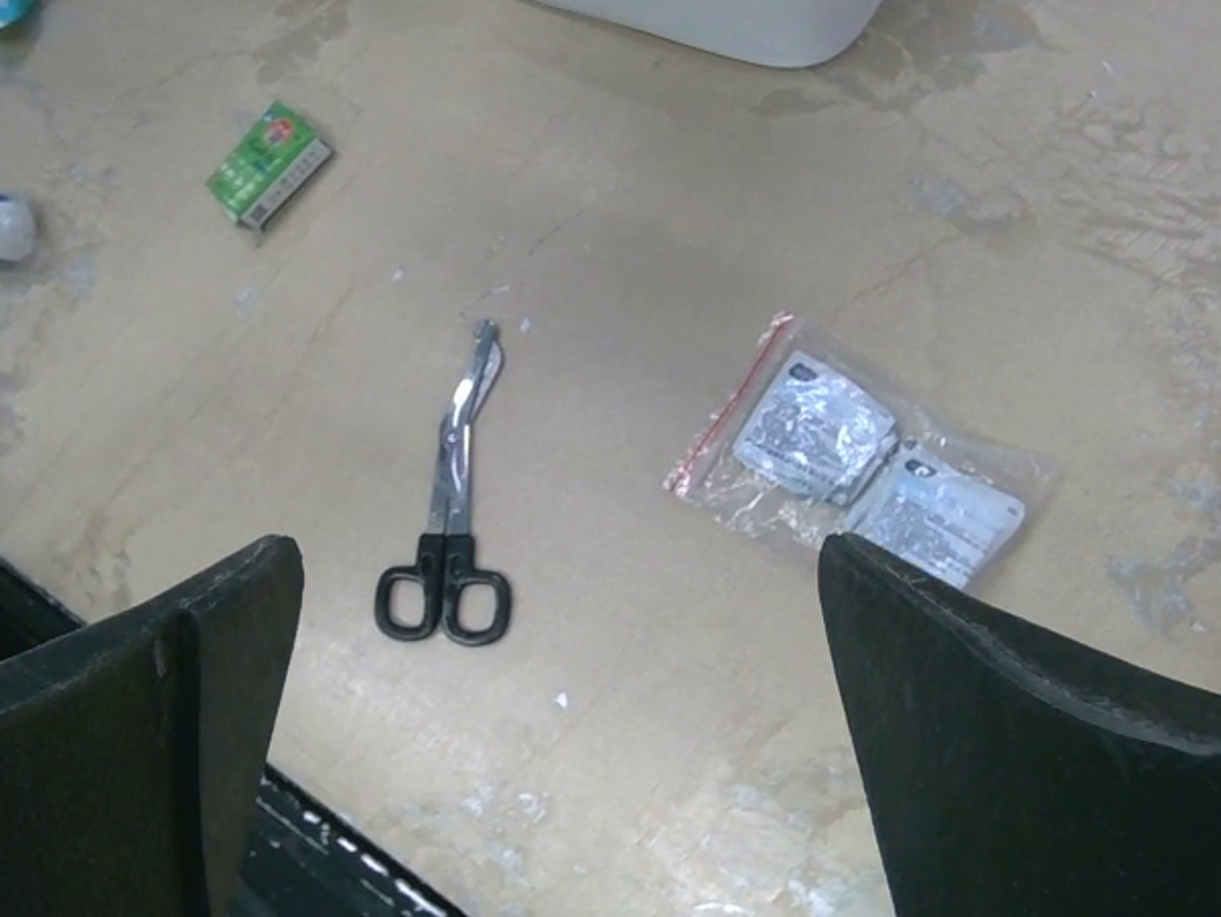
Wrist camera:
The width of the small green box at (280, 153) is 3 cm.
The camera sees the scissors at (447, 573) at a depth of 39 cm.
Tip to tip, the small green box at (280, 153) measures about 6 cm.
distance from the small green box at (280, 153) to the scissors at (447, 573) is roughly 22 cm
